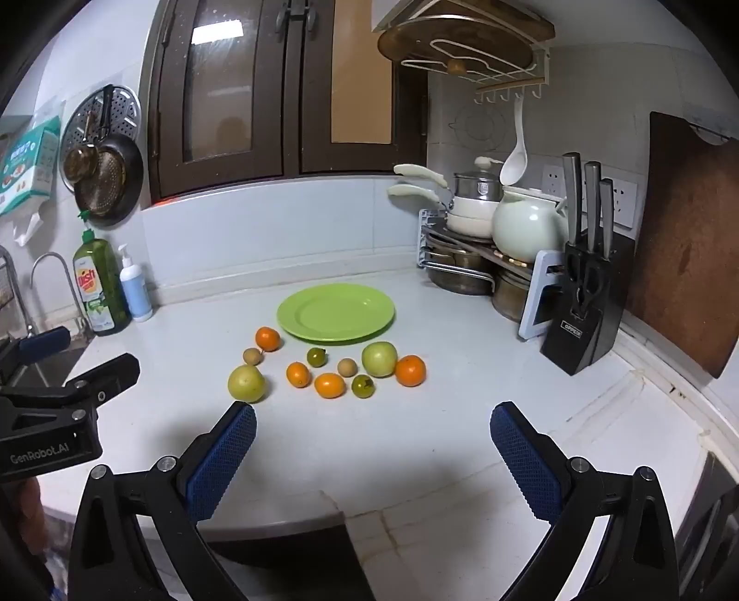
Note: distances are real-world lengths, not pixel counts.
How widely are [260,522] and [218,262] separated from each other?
59.5 cm

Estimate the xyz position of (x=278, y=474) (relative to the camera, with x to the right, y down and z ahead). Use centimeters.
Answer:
(-9.9, 16.3, 25.2)

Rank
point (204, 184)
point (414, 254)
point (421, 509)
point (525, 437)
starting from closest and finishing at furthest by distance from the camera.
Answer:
point (525, 437), point (421, 509), point (204, 184), point (414, 254)

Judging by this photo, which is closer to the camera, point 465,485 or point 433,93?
point 465,485

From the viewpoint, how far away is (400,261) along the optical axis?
0.768m

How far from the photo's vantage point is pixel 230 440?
0.082 metres

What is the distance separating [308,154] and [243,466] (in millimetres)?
682

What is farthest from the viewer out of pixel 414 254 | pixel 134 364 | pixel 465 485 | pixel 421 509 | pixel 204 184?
pixel 414 254

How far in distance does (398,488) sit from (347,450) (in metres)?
0.071

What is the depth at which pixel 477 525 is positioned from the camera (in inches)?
7.89

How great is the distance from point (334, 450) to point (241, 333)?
1.009 ft

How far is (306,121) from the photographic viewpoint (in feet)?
1.895

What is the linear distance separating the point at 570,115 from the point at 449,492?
0.723m

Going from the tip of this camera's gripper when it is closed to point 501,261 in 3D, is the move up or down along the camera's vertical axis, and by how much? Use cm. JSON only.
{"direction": "up", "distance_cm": 13.7}

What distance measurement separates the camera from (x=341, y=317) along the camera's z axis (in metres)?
0.530

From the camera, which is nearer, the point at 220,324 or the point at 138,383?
the point at 138,383

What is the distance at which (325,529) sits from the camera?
217 mm

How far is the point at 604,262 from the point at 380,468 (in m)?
0.382

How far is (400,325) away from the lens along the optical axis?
519 mm

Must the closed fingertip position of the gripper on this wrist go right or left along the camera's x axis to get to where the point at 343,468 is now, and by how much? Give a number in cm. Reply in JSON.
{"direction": "left", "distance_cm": 3.2}

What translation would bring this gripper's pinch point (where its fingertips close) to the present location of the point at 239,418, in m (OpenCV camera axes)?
(-0.050, 0.000, -0.039)

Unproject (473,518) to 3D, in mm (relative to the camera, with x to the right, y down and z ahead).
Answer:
(94, 190, 209)

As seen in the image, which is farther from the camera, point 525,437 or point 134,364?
point 134,364

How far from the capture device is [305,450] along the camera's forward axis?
283 mm

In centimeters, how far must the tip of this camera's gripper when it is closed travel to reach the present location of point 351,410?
22.6

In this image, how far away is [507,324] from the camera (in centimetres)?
52.5

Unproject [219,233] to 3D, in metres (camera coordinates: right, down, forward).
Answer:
(-0.365, -0.199, 0.583)
